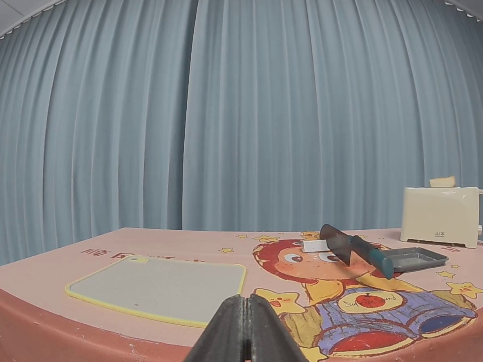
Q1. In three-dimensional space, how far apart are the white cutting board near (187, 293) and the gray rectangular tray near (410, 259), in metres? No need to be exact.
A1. About 0.43 m.

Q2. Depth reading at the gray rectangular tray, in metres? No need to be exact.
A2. Depth: 0.35 m.

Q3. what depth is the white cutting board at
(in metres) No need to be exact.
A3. Around 0.28 m.

